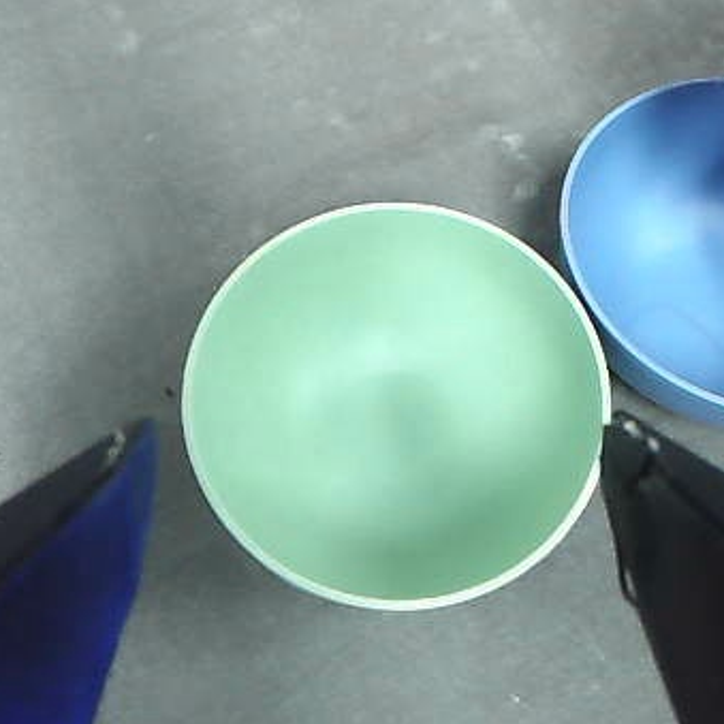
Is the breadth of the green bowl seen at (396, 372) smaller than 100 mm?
no
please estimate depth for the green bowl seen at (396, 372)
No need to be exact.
Roughly 41 cm from the viewpoint.
